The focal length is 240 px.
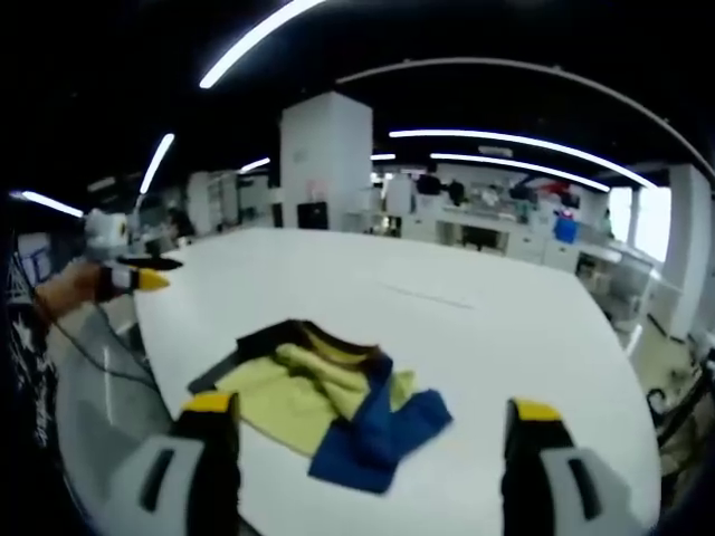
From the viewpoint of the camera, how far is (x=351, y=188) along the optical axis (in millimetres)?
3167

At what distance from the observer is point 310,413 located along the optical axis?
26.3 cm

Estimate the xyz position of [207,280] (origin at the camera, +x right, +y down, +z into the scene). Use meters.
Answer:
(-0.574, -0.030, 0.698)

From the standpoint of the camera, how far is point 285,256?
37.28 inches

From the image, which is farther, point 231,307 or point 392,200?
point 392,200

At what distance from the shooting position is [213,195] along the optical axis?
4.812m

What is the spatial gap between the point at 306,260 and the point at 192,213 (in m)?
5.746

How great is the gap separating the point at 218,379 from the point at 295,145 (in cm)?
348.6

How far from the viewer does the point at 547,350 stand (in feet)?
1.164

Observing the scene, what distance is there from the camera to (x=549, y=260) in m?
1.850

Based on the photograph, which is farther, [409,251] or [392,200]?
[392,200]

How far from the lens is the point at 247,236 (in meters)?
1.478

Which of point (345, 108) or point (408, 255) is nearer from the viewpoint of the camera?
point (408, 255)

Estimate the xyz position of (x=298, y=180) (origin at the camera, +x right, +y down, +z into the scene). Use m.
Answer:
(-0.987, -1.570, 3.016)

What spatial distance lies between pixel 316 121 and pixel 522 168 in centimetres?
573.9

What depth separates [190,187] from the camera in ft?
13.708

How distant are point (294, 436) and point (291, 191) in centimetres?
349.6

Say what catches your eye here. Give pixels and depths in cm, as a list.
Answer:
- template (218, 374): 31.0 cm
- bench (503, 324): 45.4 cm
- garment (330, 402): 28.1 cm
